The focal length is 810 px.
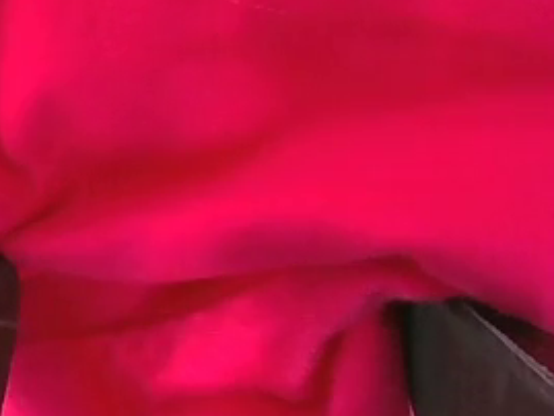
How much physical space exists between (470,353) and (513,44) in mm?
47

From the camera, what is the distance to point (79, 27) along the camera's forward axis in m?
0.128

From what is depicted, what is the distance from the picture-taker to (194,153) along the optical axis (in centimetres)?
13.1

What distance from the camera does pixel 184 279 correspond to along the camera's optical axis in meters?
0.136

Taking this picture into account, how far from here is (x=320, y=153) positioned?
127 millimetres

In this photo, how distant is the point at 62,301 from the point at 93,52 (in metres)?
0.045

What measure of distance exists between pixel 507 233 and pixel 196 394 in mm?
59

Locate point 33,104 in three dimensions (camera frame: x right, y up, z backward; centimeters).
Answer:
(-4.0, 1.7, -12.9)

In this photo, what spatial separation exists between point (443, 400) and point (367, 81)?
0.050 meters

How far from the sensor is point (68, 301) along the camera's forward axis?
142 millimetres

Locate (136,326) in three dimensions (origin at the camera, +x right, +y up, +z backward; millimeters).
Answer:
(-25, -21, -142)

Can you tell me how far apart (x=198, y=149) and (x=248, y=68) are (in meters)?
0.015

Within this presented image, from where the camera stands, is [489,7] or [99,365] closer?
[489,7]

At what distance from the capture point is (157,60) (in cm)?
12.9

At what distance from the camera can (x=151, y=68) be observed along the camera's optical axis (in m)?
0.129

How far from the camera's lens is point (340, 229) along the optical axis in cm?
12.7

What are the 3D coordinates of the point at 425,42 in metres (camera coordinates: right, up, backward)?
(0.023, 0.026, -0.126)

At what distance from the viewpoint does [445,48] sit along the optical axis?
4.95 inches

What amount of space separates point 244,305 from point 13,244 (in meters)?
0.041
